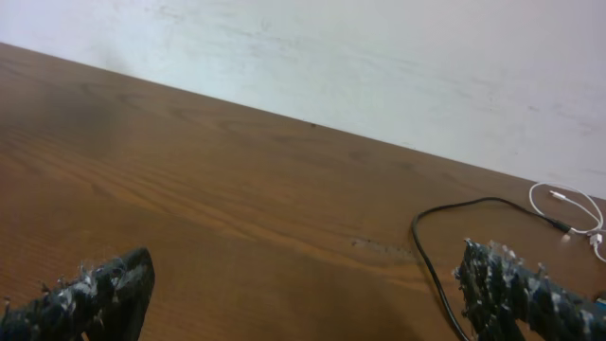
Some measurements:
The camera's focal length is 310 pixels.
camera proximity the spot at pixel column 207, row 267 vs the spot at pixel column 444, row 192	the spot at pixel column 207, row 267
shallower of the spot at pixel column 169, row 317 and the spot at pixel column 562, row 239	the spot at pixel column 169, row 317
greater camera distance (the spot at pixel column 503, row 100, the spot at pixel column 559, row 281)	the spot at pixel column 503, row 100
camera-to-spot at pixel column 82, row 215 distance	317 millimeters
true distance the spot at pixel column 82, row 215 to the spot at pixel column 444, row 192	485 millimeters
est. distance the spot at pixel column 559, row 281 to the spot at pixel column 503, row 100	308 millimeters
